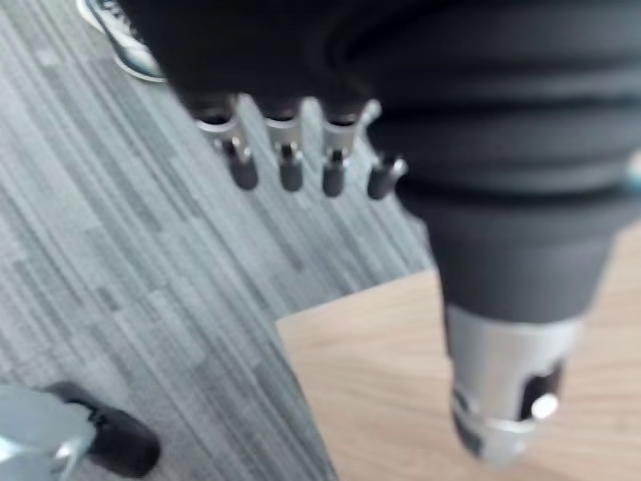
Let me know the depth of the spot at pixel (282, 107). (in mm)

around 107 mm

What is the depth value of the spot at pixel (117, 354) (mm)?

around 489 mm

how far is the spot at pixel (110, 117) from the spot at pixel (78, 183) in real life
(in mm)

around 160 mm

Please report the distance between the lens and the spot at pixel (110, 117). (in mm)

around 606 mm

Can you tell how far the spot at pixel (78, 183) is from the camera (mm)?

around 540 mm

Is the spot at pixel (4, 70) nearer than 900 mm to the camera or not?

yes

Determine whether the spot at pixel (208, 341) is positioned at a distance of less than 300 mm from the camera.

no

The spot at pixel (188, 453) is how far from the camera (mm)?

around 495 mm

